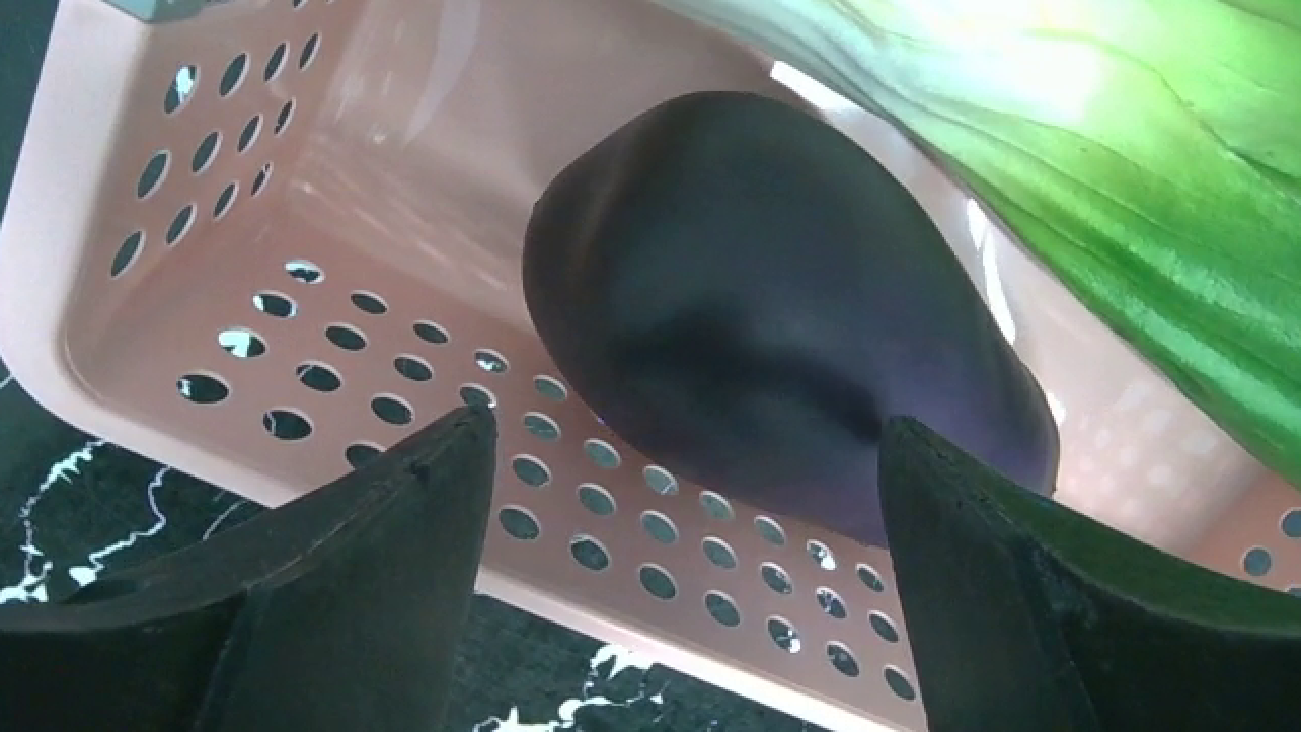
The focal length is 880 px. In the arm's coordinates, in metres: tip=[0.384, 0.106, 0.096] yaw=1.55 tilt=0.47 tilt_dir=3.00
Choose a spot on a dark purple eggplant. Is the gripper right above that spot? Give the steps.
Dark purple eggplant: at (764, 311)
Spot straight below the gripper: (679, 411)
Offset right in the image ~ 0.015 m
Offset up in the image ~ 0.018 m
Image right, in the arm's axes = (cos(yaw), sin(yaw)) = (cos(1.55), sin(1.55)) = (0.021, 1.000)
Image up, in the arm's axes = (-sin(yaw), cos(yaw)) = (-1.000, 0.021)
Move = offset right * image right + offset up * image up = 0.015 * (0.021, 1.000) + 0.018 * (-1.000, 0.021) = (-0.018, 0.015) m
New position = tip + move = (0.384, 0.106) + (-0.018, 0.015) = (0.366, 0.121) m
Distance to move = sqrt((-0.018)**2 + 0.015**2) = 0.023 m
Lined up (within 0.02 m)? 0.023 >= 0.02, so no
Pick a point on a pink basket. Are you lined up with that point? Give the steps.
Pink basket: at (116, 220)
Spot straight below the gripper: (679, 411)
Offset right in the image ~ -0.085 m
Offset up in the image ~ 0.038 m
Image right, in the arm's axes = (cos(yaw), sin(yaw)) = (cos(1.55), sin(1.55)) = (0.021, 1.000)
Image up, in the arm's axes = (-sin(yaw), cos(yaw)) = (-1.000, 0.021)
Move = offset right * image right + offset up * image up = -0.085 * (0.021, 1.000) + 0.038 * (-1.000, 0.021) = (-0.040, -0.084) m
New position = tip + move = (0.384, 0.106) + (-0.040, -0.084) = (0.344, 0.022) m
Distance to move = sqrt((-0.040)**2 + (-0.084)**2) = 0.093 m
Lined up (within 0.02 m)? 0.093 >= 0.02, so no
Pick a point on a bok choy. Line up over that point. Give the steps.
Bok choy: at (1148, 140)
Spot straight below the gripper: (679, 411)
Offset right in the image ~ 0.079 m
Offset up in the image ~ 0.046 m
Image right, in the arm's axes = (cos(yaw), sin(yaw)) = (cos(1.55), sin(1.55)) = (0.021, 1.000)
Image up, in the arm's axes = (-sin(yaw), cos(yaw)) = (-1.000, 0.021)
Move = offset right * image right + offset up * image up = 0.079 * (0.021, 1.000) + 0.046 * (-1.000, 0.021) = (-0.044, 0.080) m
New position = tip + move = (0.384, 0.106) + (-0.044, 0.080) = (0.340, 0.186) m
Distance to move = sqrt((-0.044)**2 + 0.080**2) = 0.091 m
Lined up to begin with (within 0.02 m)? 0.091 >= 0.02, so no
